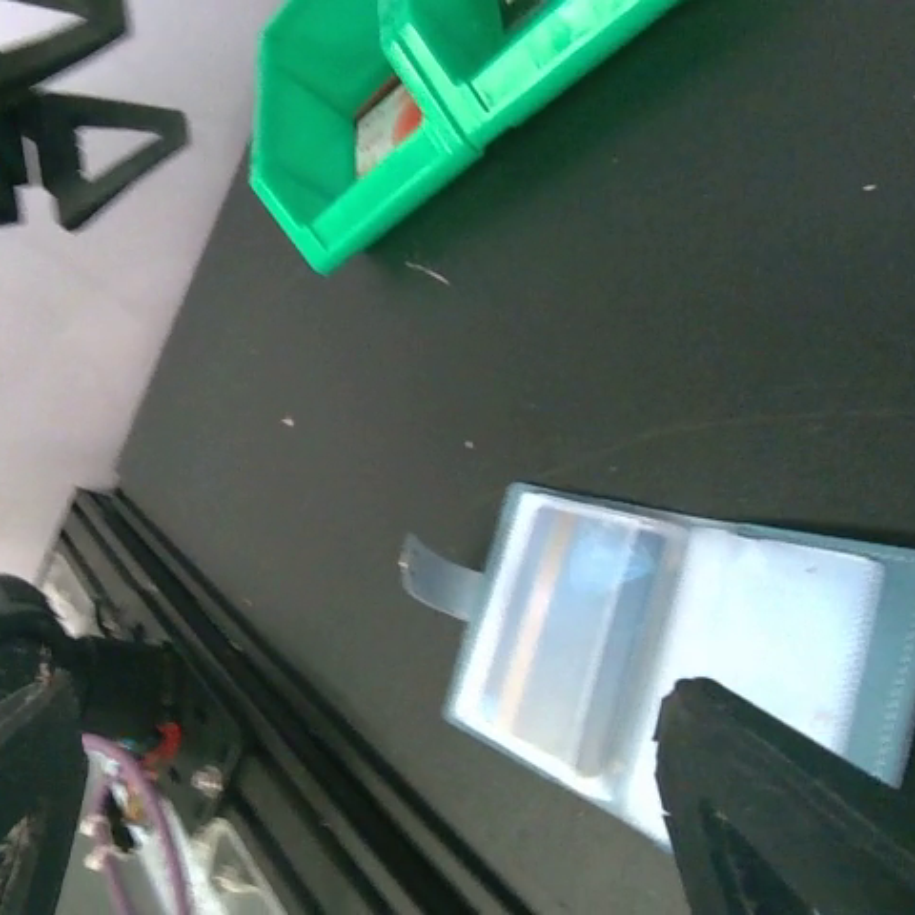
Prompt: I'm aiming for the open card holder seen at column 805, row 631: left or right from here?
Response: right

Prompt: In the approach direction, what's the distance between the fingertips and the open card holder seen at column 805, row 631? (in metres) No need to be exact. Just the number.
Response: 0.10

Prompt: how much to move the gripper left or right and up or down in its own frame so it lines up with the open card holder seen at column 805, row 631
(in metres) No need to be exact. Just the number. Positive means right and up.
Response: [0.12, -0.06]

